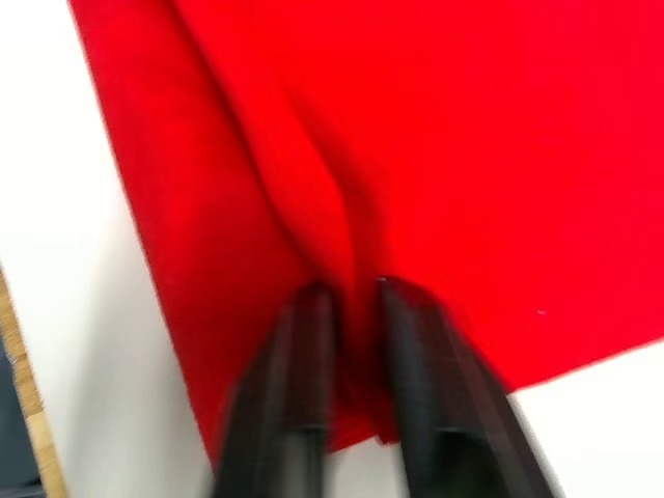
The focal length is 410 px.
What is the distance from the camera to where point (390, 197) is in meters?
0.105

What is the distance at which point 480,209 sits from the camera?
0.360ft

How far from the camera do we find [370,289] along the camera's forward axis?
9.2 centimetres

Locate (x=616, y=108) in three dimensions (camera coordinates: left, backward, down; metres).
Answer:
(-0.084, -0.118, -0.040)

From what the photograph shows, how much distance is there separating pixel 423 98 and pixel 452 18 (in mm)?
29

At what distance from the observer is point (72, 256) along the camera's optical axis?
112 mm

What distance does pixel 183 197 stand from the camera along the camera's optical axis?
4.12 inches

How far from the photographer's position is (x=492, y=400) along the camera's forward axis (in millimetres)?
63

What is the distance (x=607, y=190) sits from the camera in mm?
112

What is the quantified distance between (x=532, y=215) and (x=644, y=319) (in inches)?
1.47

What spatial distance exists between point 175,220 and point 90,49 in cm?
6.1

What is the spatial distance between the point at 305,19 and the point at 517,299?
0.324 feet

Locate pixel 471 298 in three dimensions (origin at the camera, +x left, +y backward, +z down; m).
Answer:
(-0.035, -0.101, 0.013)

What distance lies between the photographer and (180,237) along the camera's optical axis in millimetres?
103

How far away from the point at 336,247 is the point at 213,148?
4.4cm

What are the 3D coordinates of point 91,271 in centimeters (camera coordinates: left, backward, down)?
(6.6, -11.1, 0.7)

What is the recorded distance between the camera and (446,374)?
0.066 m
